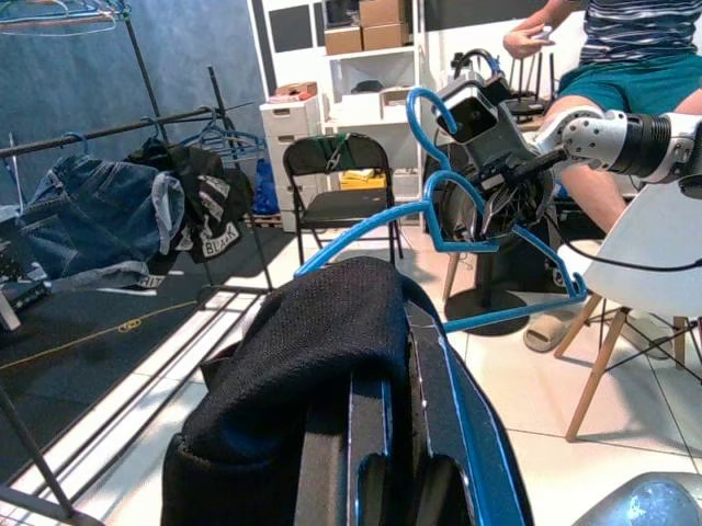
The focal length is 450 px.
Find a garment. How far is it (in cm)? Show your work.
Pixel: (95, 219)
Opposite edges: (98, 159), (105, 285)
Size in pixels = √((105 - 98)² + (285 - 159)²) = 126 px
Real size ≈ 29.1 cm
Depth = focal length × real size / size in pixels = 450 × 29.1 / 126 = 103.9 cm
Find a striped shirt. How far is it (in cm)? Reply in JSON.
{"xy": [627, 30], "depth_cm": 127.9}
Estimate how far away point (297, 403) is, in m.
0.077
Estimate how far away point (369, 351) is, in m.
0.075
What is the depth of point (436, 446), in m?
0.061
